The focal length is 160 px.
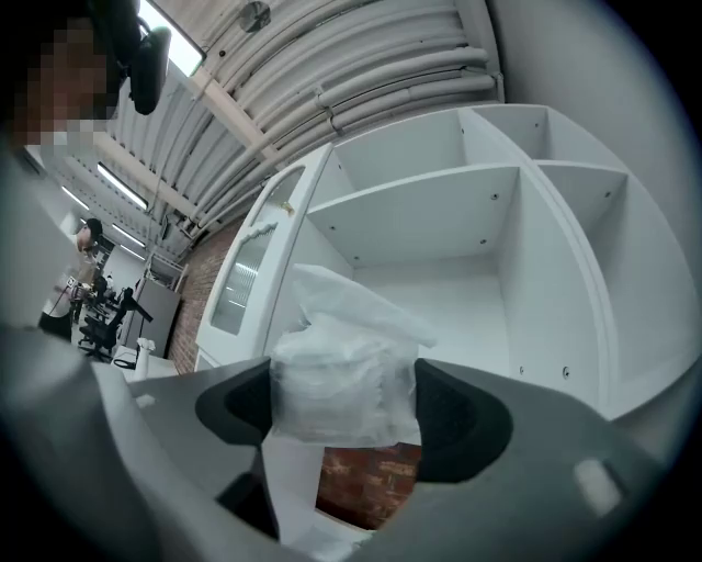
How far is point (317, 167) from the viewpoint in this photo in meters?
0.376

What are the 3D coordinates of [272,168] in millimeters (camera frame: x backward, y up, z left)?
(-1175, 922, 631)

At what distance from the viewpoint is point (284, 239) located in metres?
0.284

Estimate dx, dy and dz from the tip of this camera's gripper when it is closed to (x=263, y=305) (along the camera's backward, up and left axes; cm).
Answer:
(-12.6, 1.1, 11.9)

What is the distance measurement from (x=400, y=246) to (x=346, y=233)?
132 millimetres

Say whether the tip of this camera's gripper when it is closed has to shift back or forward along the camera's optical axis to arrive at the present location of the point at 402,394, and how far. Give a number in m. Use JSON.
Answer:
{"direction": "back", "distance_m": 0.038}

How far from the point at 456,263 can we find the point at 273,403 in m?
0.445

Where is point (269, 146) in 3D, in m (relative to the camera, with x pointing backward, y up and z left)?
(-1.113, 1.120, 0.667)

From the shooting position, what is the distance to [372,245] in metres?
0.390

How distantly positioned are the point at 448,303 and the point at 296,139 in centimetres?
129.7

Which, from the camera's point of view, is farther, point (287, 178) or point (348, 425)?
point (287, 178)

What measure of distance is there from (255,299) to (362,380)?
0.245 metres

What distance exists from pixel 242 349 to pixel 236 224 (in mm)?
1918

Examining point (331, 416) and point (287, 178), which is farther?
point (287, 178)

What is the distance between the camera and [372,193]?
0.850 feet

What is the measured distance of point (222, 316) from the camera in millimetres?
311

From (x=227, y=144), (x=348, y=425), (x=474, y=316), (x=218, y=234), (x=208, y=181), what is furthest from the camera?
(x=218, y=234)

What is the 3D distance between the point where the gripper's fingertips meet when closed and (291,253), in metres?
0.225

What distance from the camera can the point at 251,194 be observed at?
1377 mm

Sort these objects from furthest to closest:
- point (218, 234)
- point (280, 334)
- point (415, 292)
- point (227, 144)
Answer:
1. point (218, 234)
2. point (227, 144)
3. point (415, 292)
4. point (280, 334)

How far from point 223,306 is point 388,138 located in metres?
0.629

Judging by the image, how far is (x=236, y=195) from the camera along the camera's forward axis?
141.2 cm

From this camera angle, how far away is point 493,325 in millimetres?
281

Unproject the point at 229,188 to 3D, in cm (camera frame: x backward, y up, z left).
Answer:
(-144.5, 97.6, 127.9)

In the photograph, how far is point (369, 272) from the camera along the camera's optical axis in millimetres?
479

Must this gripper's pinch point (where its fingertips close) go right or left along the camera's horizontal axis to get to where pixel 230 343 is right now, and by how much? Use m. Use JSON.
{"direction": "left", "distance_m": 0.194}

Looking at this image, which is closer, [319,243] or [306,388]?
[306,388]
